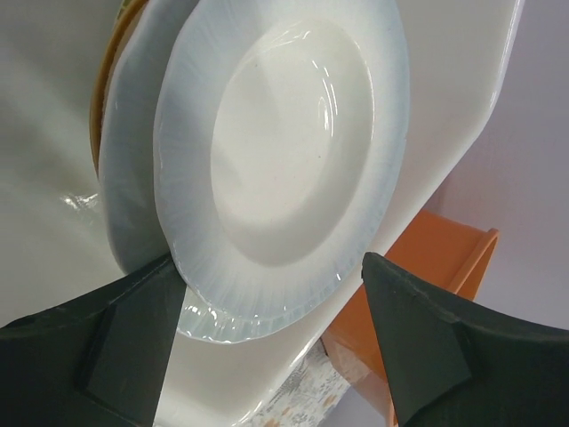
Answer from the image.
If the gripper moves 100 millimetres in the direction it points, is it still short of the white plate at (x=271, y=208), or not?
nope

